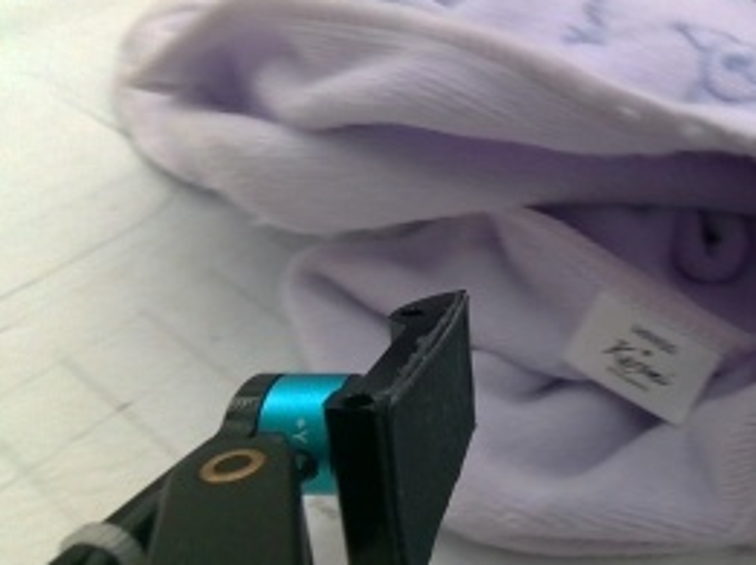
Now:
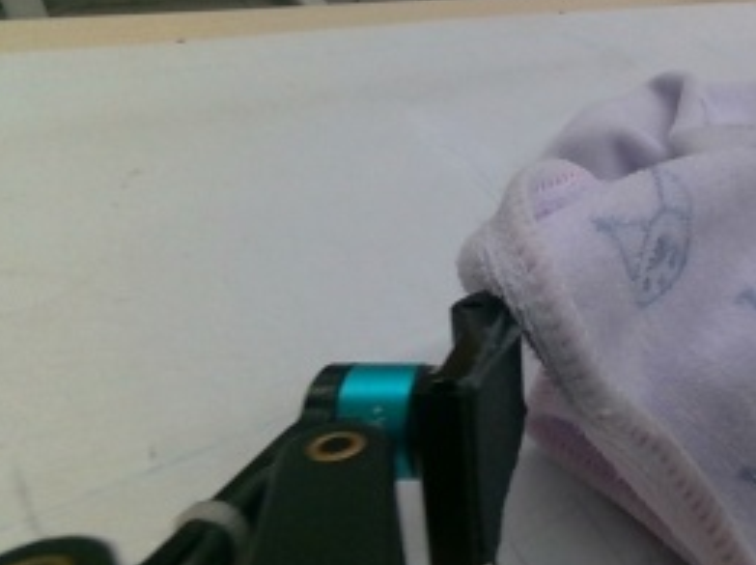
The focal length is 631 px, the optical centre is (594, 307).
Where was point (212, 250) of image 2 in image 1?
out of view
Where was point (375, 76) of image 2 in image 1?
out of view
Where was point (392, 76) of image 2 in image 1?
out of view
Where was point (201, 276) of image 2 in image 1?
out of view
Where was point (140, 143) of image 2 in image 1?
out of view
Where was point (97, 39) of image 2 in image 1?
out of view
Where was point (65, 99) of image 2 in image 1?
out of view
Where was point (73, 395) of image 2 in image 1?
out of view
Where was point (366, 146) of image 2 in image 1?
out of view
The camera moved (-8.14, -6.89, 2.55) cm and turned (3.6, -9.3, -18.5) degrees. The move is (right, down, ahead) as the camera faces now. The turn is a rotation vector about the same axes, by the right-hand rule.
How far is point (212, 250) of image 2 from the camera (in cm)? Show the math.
Same point in image 1: out of view, so can't triangulate
Estimated depth ≈ 18.9 cm
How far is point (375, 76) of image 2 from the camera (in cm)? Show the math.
Same point in image 1: out of view, so can't triangulate
Estimated depth ≈ 28.0 cm
